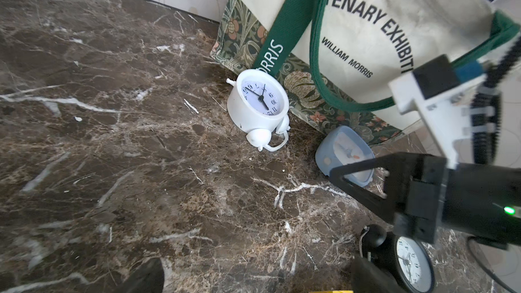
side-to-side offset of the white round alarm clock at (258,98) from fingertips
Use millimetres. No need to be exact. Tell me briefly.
Around 2 mm right.

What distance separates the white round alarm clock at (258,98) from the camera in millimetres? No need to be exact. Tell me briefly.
Maybe 286 mm.

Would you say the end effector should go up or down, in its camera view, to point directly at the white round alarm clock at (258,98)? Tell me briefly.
Up in the wrist-cam view.

